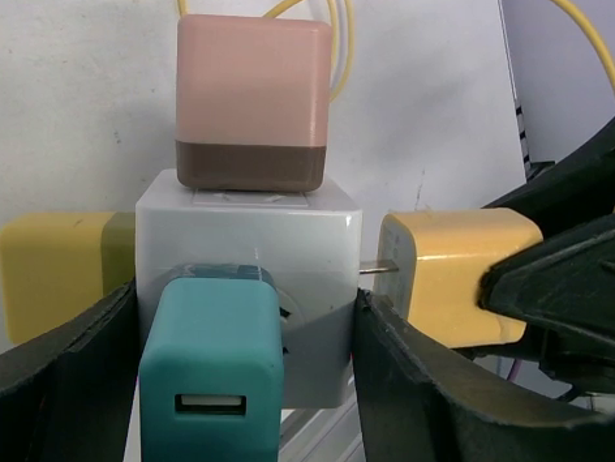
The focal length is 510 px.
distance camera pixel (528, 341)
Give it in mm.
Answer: 396 millimeters
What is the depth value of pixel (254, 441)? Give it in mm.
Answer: 92 millimeters
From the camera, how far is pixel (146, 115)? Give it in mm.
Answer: 231 millimeters
